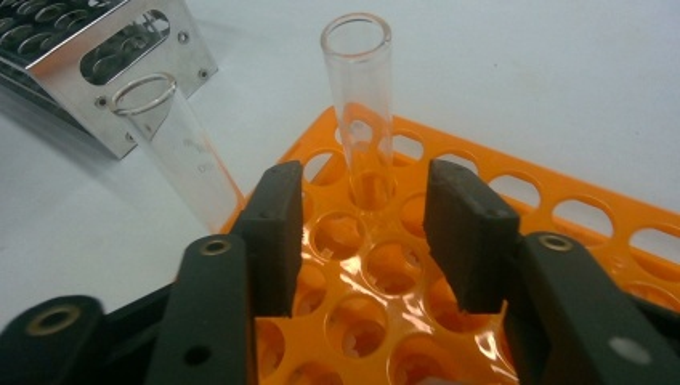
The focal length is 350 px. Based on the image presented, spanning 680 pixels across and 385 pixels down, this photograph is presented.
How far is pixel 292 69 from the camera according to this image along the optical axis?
0.854 feet

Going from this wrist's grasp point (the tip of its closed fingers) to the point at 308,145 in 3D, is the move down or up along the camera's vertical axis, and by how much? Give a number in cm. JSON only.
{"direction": "up", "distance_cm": 2.7}

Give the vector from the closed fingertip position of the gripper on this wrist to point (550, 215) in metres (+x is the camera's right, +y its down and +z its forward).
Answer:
(0.061, 0.001, 0.002)

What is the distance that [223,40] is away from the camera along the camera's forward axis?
0.30 meters

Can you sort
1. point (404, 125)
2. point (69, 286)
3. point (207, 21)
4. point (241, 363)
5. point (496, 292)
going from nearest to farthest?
point (241, 363) → point (496, 292) → point (404, 125) → point (69, 286) → point (207, 21)

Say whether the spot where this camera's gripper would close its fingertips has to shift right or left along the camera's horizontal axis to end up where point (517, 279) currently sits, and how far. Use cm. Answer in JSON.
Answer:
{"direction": "right", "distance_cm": 2.7}

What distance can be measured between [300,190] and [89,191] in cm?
20.0

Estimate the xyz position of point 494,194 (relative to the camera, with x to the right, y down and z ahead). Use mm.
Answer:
(35, 1, 79)

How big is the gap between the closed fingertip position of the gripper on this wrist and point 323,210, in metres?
0.02

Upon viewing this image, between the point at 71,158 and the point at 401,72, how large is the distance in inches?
9.44

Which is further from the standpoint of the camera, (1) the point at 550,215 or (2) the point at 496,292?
(1) the point at 550,215

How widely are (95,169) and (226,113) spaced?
0.314 feet

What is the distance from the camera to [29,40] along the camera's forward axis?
19.3cm

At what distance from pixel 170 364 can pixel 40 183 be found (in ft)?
0.86

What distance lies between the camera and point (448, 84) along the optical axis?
0.23m

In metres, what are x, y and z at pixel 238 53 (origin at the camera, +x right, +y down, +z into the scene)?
(-0.083, -0.113, 0.283)

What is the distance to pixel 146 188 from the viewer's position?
218mm

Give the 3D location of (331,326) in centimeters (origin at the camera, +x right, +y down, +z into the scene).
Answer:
(-0.3, 4.1, 10.7)

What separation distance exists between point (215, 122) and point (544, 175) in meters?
0.20

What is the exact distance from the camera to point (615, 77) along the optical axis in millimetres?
206

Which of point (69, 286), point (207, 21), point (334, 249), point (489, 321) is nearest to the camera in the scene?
point (489, 321)

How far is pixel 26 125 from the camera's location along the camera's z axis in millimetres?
274

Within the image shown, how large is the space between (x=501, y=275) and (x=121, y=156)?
0.25m

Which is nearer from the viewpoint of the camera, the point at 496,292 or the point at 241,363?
the point at 241,363

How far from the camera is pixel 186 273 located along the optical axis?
0.209 feet

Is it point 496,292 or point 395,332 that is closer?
point 496,292

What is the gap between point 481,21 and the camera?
25.6 centimetres
